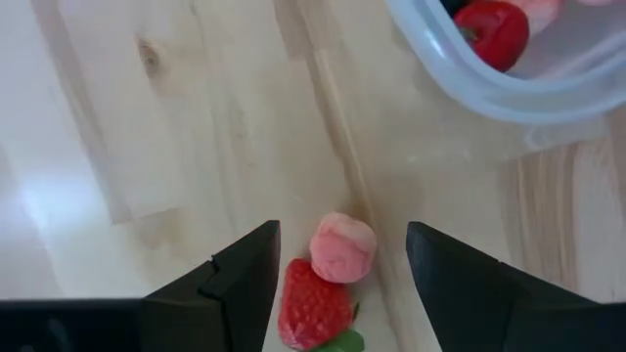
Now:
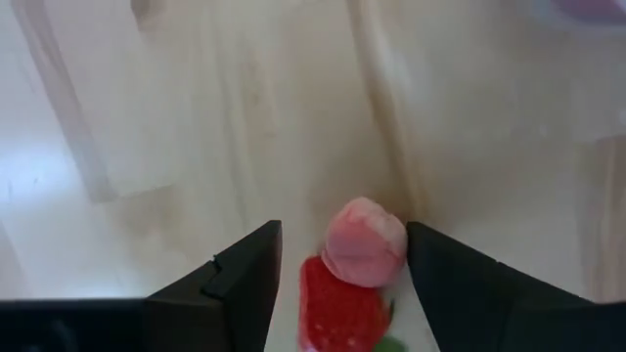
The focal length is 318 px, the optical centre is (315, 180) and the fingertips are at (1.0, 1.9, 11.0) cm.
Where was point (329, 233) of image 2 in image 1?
[314, 239]
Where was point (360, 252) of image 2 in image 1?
[339, 255]
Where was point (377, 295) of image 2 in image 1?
[344, 288]
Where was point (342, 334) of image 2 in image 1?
[317, 319]
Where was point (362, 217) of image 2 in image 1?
[339, 227]
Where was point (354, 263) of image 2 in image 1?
[334, 263]
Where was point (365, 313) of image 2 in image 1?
[334, 303]
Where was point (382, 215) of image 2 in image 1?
[355, 225]
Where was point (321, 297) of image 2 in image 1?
[301, 291]
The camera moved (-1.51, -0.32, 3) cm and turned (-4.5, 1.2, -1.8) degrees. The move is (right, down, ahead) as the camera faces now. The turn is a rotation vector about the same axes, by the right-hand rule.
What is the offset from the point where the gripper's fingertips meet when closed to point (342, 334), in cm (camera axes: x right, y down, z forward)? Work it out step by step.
In image 1: (317, 319)
Lens distortion: small
Without the rotation = (317, 319) rotated by (4.5, -1.2, 1.8) degrees = (307, 290)
Parallax in y = 290 - 334 = -44 px
Pixels from centre = 290 - 180 = 110 px
Depth = (focal length * move down - pixels from centre * move ahead) / parallax = (318 * (-0.32) - 110 * 3) / (-44) = (-101.76 - 330) / (-44) = -431.76 / (-44) = 9.8 cm
Right of the camera = (x - centre x) * depth / focal length = (342 - 315) * 9.8 / 318 = 0.8 cm
Down from the camera = (y - centre y) * depth / focal length = (334 - 180) * 9.8 / 318 = 4.7 cm
Offset = (right, down, depth) - fingertips = (0.8, 4.7, 9.8) - (1.0, 1.9, 11.0) = (-0.2, 2.8, -1.2) cm
Between the fingers? no
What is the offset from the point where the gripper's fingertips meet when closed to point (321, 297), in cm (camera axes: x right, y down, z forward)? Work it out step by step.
In image 1: (301, 291)
Lens distortion: small
Without the rotation = (301, 291) rotated by (4.5, -1.2, 1.8) degrees = (292, 263)
Parallax in y = 263 - 297 = -34 px
Pixels from centre = 263 - 180 = 83 px
Depth = (focal length * move down - pixels from centre * move ahead) / parallax = (318 * (-0.32) - 83 * 3) / (-34) = (-101.76 - 249) / (-34) = -350.76 / (-34) = 10.3 cm
Right of the camera = (x - centre x) * depth / focal length = (321 - 315) * 10.3 / 318 = 0.2 cm
Down from the camera = (y - centre y) * depth / focal length = (297 - 180) * 10.3 / 318 = 3.8 cm
Offset = (right, down, depth) - fingertips = (0.2, 3.8, 10.3) - (1.0, 1.9, 11.0) = (-0.8, 1.9, -0.7) cm
Between the fingers? maybe
